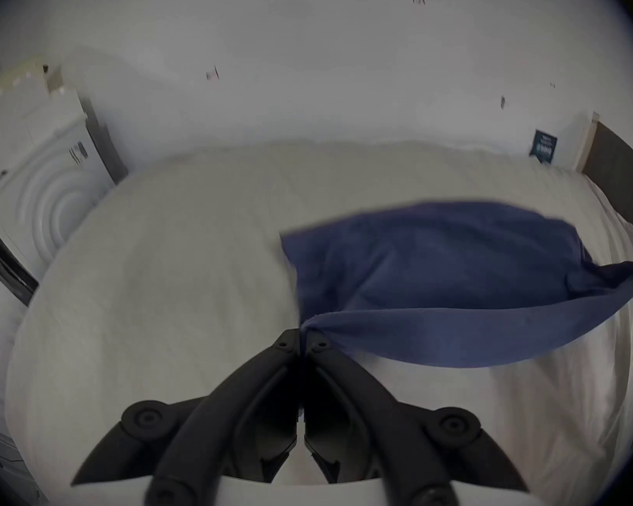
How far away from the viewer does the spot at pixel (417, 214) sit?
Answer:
32.6 centimeters
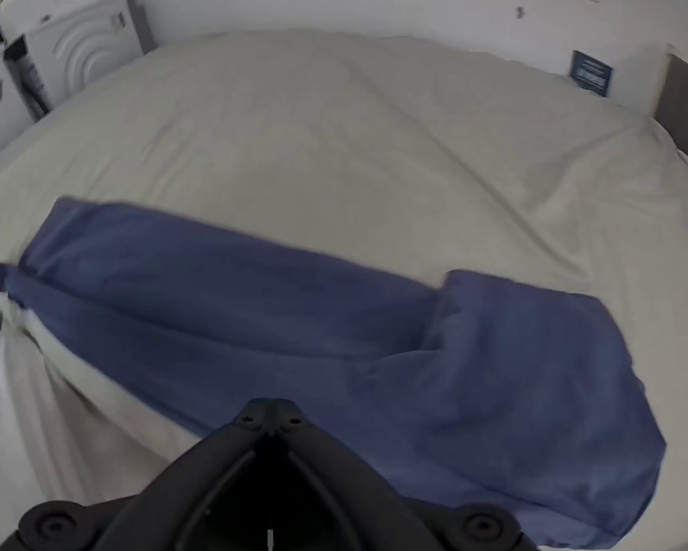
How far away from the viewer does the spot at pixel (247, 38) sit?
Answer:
79.0 centimeters
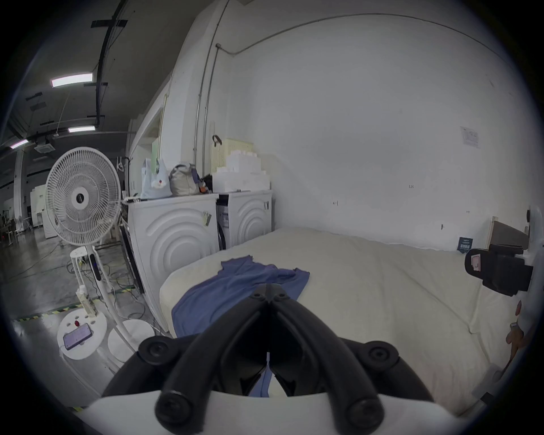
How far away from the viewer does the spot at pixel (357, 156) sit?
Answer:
116.4 centimeters
